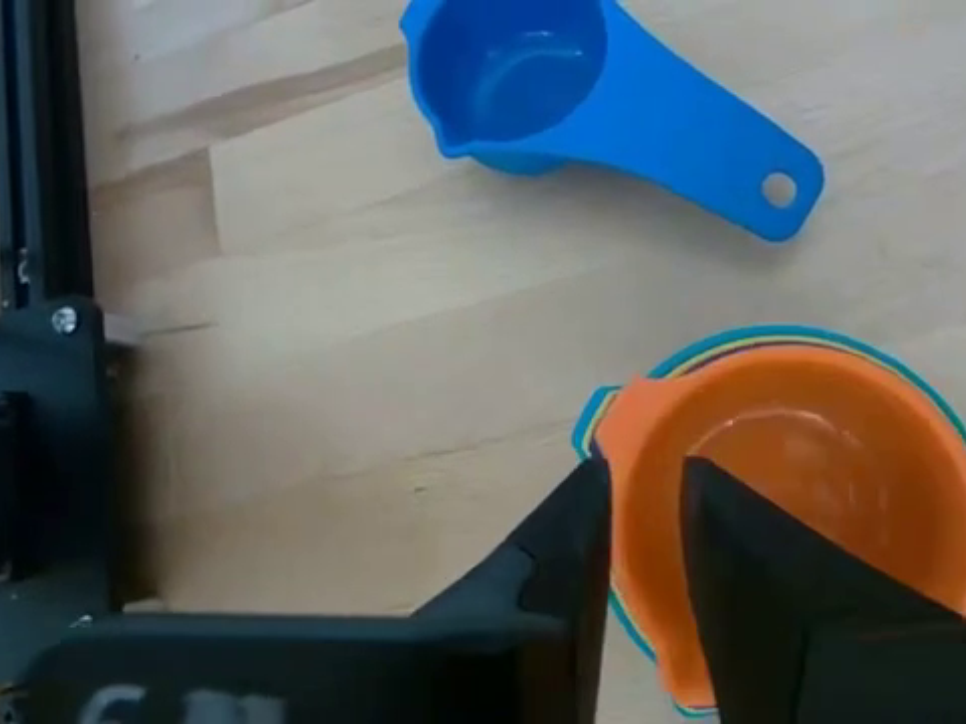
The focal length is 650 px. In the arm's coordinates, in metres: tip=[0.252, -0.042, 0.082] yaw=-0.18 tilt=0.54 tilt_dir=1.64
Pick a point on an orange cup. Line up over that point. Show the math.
Orange cup: pixel (904, 483)
Spot straight below the gripper: (661, 483)
Gap right in the picture ≈ 0.051 m
Gap up in the picture ≈ -0.001 m
Picture right, in the arm's axes = (cos(yaw), sin(yaw)) = (cos(-0.18), sin(-0.18)) = (0.984, -0.179)
Picture up, in the arm's axes = (-sin(yaw), cos(yaw)) = (0.179, 0.984)
Move = gap right · picture right + gap up · picture up = 0.051 · (0.984, -0.179) + (-0.001) · (0.179, 0.984) = (0.050, -0.010) m
New position = tip + move = (0.252, -0.042) + (0.050, -0.010) = (0.302, -0.052) m
Length of the move = √(0.050² + (-0.010)²) = 0.051 m
Lined up before moving (within 0.02 m)? 0.051 ≥ 0.02, so no
